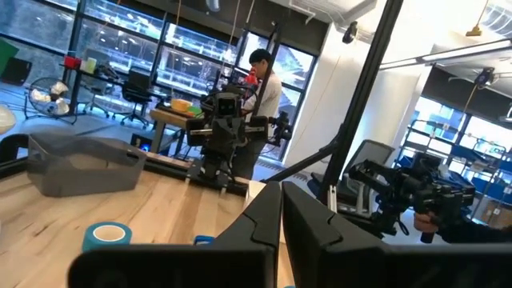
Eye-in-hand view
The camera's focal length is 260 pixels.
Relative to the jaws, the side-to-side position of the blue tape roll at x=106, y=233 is 23.5 centimeters to the left.
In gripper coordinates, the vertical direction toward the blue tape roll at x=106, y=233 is down.
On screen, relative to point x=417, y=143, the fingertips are lower.
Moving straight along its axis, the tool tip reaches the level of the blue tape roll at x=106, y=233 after 21.6 centimeters.
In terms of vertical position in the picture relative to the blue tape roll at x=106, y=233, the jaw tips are further up.
